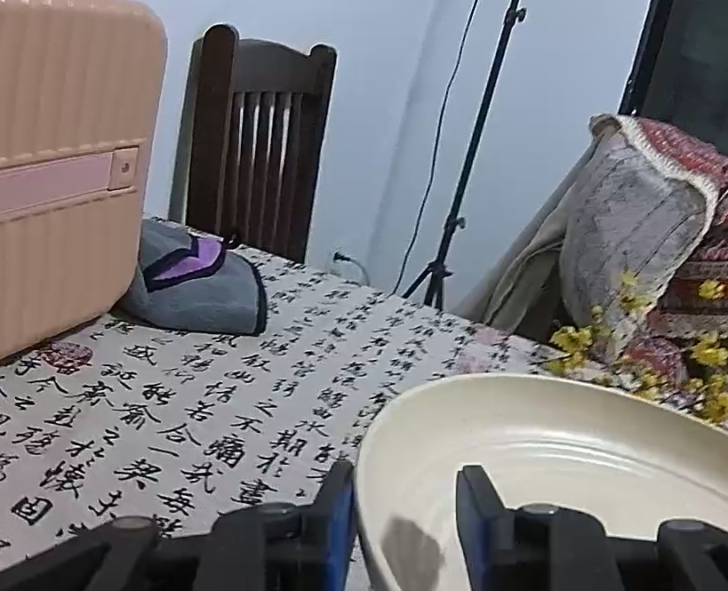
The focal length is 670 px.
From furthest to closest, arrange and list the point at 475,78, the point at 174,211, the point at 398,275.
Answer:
the point at 398,275 > the point at 475,78 > the point at 174,211

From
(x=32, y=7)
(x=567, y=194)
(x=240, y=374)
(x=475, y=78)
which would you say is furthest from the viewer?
(x=475, y=78)

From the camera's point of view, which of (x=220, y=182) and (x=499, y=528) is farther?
(x=220, y=182)

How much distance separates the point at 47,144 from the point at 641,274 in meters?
0.82

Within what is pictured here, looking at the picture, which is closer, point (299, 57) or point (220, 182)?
point (220, 182)

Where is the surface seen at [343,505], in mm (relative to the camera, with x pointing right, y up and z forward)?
(-4, -38, 118)

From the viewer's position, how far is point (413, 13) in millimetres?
1639

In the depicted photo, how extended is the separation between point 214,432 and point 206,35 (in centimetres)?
56.2

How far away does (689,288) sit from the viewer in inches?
40.61

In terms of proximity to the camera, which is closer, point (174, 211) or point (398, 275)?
point (174, 211)

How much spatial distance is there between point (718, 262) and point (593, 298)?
25.3cm

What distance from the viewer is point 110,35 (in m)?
0.38

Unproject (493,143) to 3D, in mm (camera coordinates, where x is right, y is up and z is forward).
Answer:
(357, 425, 1795)

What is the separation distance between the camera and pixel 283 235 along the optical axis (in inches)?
46.29

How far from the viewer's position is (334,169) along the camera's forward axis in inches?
58.64

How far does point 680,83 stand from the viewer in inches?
71.29

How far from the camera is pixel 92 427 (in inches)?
14.54

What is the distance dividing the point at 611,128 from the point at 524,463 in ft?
3.58

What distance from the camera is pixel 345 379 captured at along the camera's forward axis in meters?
0.51

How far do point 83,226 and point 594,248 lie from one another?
80.0 cm

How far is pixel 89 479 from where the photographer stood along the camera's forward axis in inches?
12.88

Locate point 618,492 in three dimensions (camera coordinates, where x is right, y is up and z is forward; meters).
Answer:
(0.085, -0.066, 0.205)

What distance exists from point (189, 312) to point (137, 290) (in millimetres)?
46
